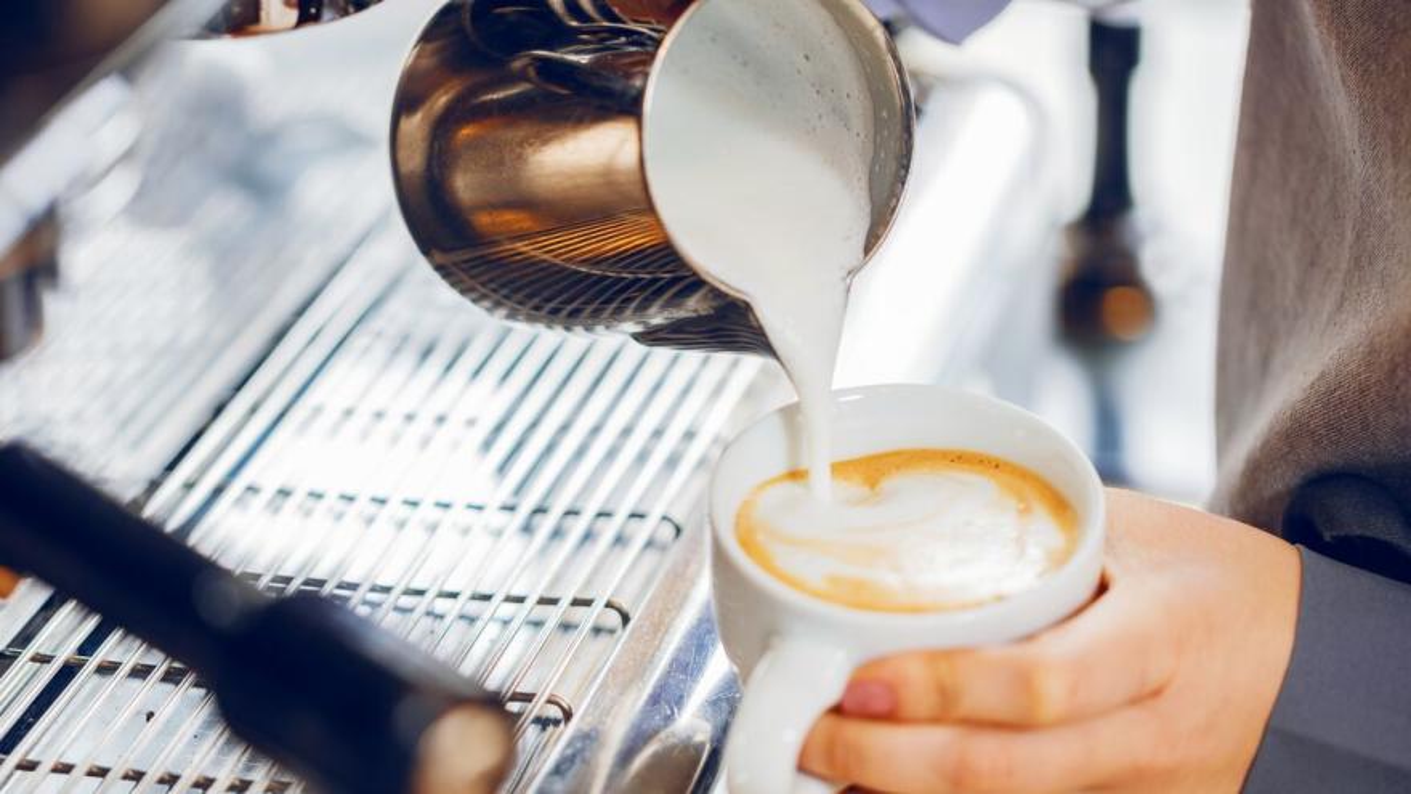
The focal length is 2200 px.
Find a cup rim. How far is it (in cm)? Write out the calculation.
Position in the image: (946, 618)
Edges: (712, 531), (1103, 525)
Apparent size = √((1103 - 712)² + (531 - 525)²) = 391 px
Actual size ≈ 8.8 cm
Distance = focal length · actual size / apparent size = 2200 · 8.8 / 391 = 49.5 cm
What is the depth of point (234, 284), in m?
0.675
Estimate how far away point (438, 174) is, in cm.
55.9
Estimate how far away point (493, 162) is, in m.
0.550
